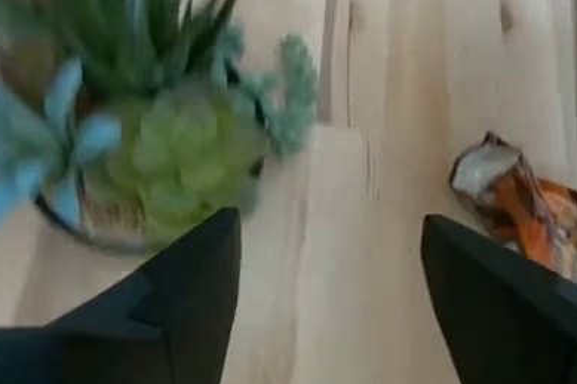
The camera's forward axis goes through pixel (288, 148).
hey, could you tell me where the potted plant is compared to the gripper's fingertips? i'd like x, y, z in cm, with the camera's axes being x right, y down, z forward.

-6.8, -1.8, 6.4

